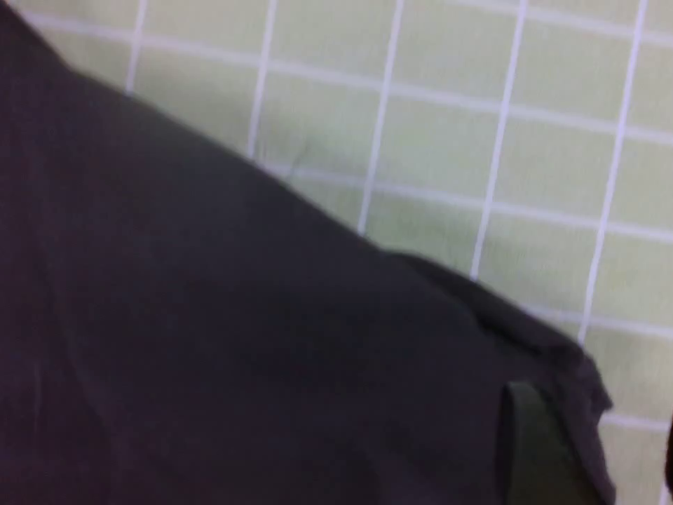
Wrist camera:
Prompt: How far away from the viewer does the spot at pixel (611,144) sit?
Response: around 23.9cm

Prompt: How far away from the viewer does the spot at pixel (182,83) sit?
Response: around 23.8cm

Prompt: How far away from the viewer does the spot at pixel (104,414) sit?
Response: around 23.7cm

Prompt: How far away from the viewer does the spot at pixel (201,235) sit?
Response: around 23.4cm

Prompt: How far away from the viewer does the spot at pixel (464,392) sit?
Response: around 23.5cm

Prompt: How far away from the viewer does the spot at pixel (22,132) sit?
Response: around 23.6cm

